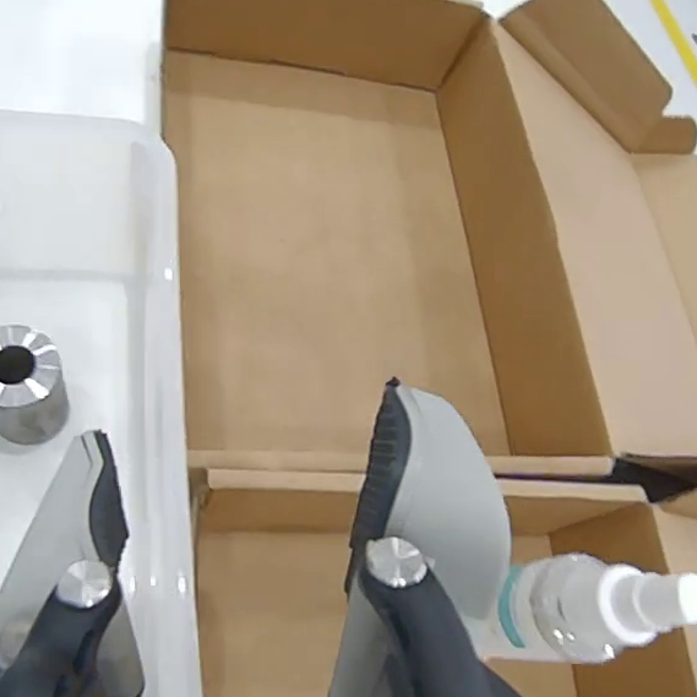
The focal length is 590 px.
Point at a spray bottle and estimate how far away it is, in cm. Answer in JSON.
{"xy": [595, 616], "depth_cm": 19.6}
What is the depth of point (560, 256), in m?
0.316
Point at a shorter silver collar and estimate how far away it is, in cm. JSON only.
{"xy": [18, 396], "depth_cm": 24.6}
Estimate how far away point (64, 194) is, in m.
0.268
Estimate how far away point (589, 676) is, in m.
0.298
